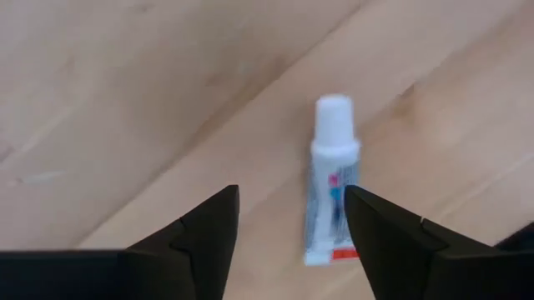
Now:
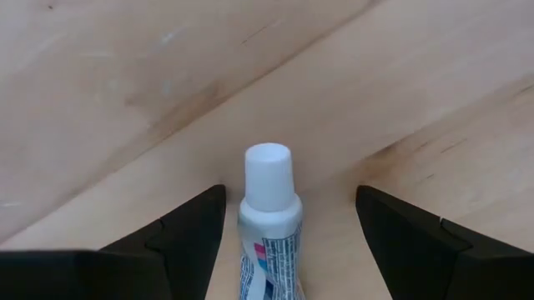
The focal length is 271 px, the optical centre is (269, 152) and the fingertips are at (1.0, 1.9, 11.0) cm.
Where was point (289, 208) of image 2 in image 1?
[351, 143]
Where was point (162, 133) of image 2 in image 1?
[240, 104]
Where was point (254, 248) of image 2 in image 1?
[328, 179]
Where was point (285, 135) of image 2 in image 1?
[337, 87]
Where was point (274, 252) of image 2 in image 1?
[344, 178]
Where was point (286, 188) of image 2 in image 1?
[348, 128]
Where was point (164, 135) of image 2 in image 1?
[242, 104]
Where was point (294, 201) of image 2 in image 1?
[354, 135]
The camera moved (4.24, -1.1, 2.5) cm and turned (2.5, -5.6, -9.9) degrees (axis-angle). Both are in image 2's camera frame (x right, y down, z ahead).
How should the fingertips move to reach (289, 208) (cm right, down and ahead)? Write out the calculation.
Match in image 1: (351, 143)
Lens distortion: small
With the camera's turn undone = (351, 143) rotated by (-2.5, 5.6, 9.9) degrees = (380, 172)
Shift in x = 380 - 289 = 91 px
Pixels from centre = 380 - 269 = 111 px
Depth = (focal length · move right - pixels from centre · move ahead) / shift = (271 · 4.24 - 111 · 2.5) / 91 = (1149.04 - 277.5) / 91 = 871.54 / 91 = 9.6 cm
Right of the camera = (x - centre x) · depth / focal length = (289 - 269) · 9.6 / 271 = 0.7 cm
Down from the camera = (y - centre y) · depth / focal length = (208 - 152) · 9.6 / 271 = 2.0 cm
From the fingertips = (right, down, depth) - fingertips = (0.7, 2.0, 9.6) - (1.0, 1.9, 11.0) = (-0.3, 0.1, -1.4) cm
Between the fingers? yes
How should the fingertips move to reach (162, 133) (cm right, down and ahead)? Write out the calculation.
Match in image 1: (240, 104)
Lens distortion: small
With the camera's turn undone = (240, 104) rotated by (-2.5, 5.6, 9.9) degrees = (274, 114)
Shift in x = 274 - 162 = 112 px
Pixels from centre = 274 - 269 = 5 px
Depth = (focal length · move right - pixels from centre · move ahead) / shift = (271 · 4.24 - 5 · 2.5) / 112 = (1149.04 - 12.5) / 112 = 1136.54 / 112 = 10.1 cm
Right of the camera = (x - centre x) · depth / focal length = (162 - 269) · 10.1 / 271 = -4.0 cm
Down from the camera = (y - centre y) · depth / focal length = (133 - 152) · 10.1 / 271 = -0.7 cm
From the fingertips = (right, down, depth) - fingertips = (-4.0, -0.7, 10.1) - (1.0, 1.9, 11.0) = (-5.0, -2.6, -0.9) cm
Between the fingers? no
